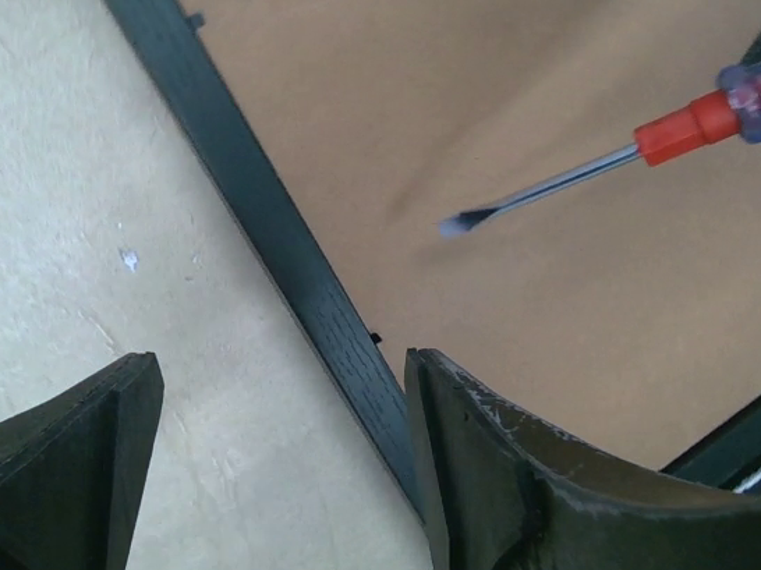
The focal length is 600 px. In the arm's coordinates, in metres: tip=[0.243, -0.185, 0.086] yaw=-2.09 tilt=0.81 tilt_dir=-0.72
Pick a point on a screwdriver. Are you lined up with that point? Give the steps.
Screwdriver: pixel (726, 113)
Spot straight below the gripper: (251, 320)
Gap right in the image ≈ 0.105 m
Gap up in the image ≈ 0.062 m
Image right, in the arm's axes = (cos(yaw), sin(yaw)) = (cos(-2.09), sin(-2.09)) = (-0.496, -0.868)
Image up, in the arm's axes = (-sin(yaw), cos(yaw)) = (0.868, -0.496)
Move = gap right × image right + gap up × image up = 0.105 × (-0.496, -0.868) + 0.062 × (0.868, -0.496) = (0.002, -0.122) m
Goal = tip + move = (0.243, -0.185) + (0.002, -0.122) = (0.245, -0.307) m
Length of the move = √(0.002² + (-0.122)²) = 0.122 m
Lined up (within 0.02 m)? 0.122 ≥ 0.02, so no
